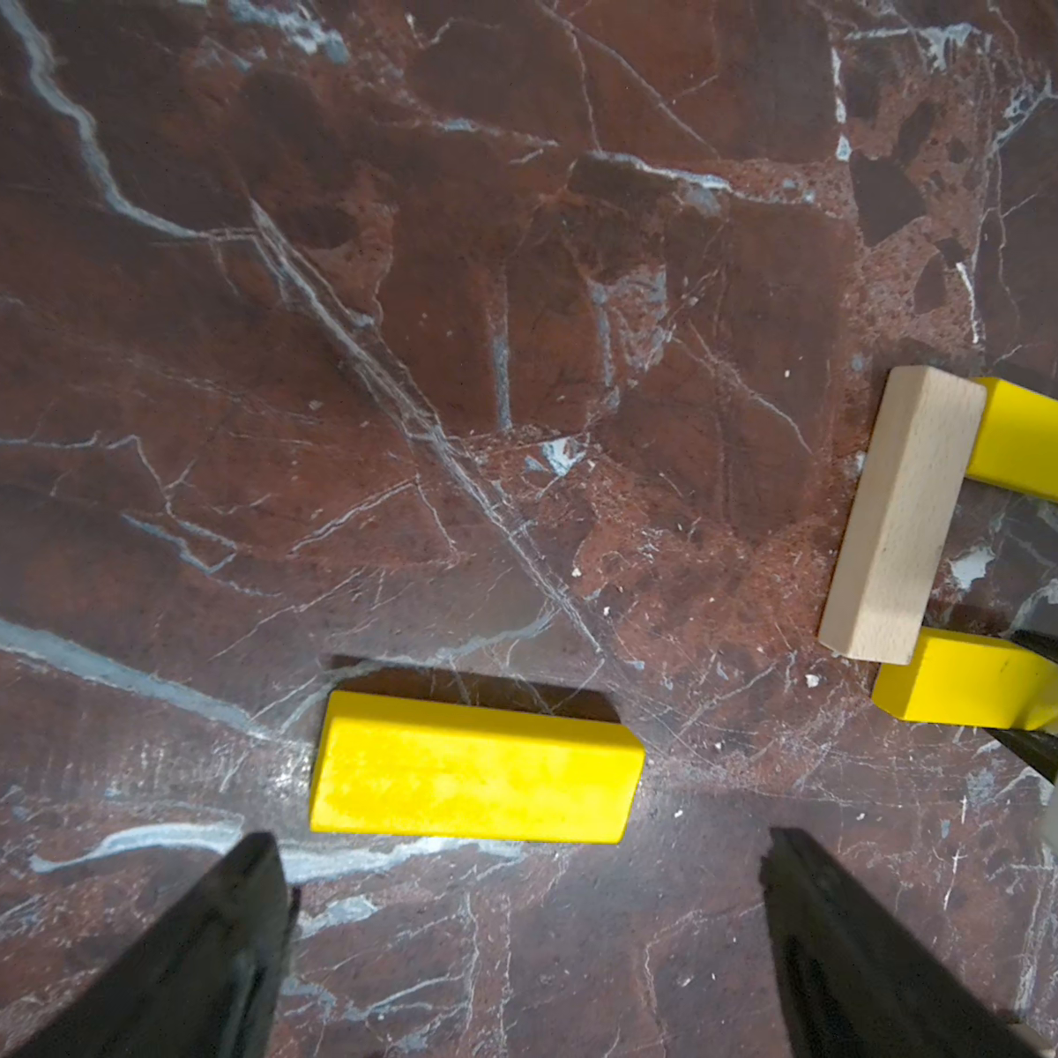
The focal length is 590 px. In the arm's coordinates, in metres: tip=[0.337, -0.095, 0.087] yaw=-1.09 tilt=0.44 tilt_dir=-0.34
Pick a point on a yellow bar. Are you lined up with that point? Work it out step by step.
Yellow bar: at (1054, 446)
Where the gripper would land: (436, 671)
Offset right in the image ≈ 0.213 m
Offset up in the image ≈ 0.056 m
Image right, in the arm's axes = (cos(yaw), sin(yaw)) = (cos(-1.09), sin(-1.09)) = (0.462, -0.887)
Image up, in the arm's axes = (-sin(yaw), cos(yaw)) = (0.887, 0.462)
Move = offset right × image right + offset up × image up = 0.213 × (0.462, -0.887) + 0.056 × (0.887, 0.462) = (0.148, -0.163) m
New position = tip + move = (0.337, -0.095) + (0.148, -0.163) = (0.485, -0.258) m
Length of the move = √(0.148² + (-0.163)²) = 0.220 m
Lined up (within 0.02 m)? 0.220 ≥ 0.02, so no
